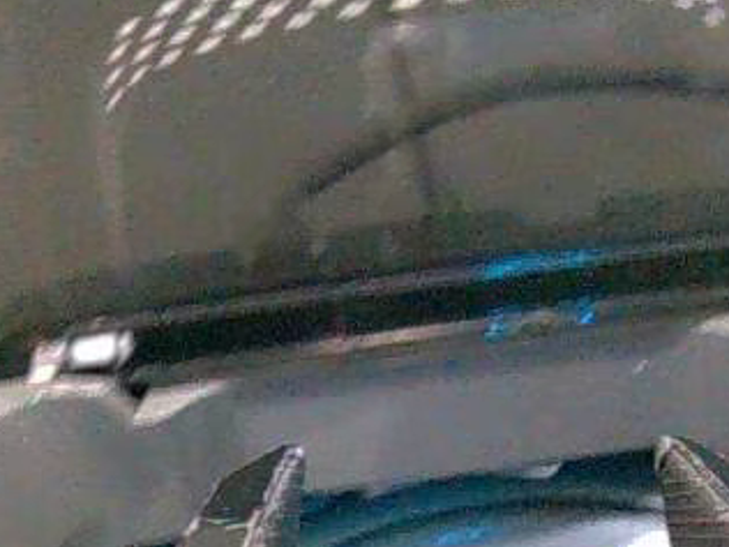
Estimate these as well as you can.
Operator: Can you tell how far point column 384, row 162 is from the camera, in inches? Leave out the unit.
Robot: 16.3
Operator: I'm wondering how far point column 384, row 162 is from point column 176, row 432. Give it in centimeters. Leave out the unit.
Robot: 14.8
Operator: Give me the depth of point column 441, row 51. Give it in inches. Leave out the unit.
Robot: 15.8
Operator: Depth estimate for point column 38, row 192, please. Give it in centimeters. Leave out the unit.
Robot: 40.5
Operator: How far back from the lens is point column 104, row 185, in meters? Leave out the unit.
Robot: 0.407
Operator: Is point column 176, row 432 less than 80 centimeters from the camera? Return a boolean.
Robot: true
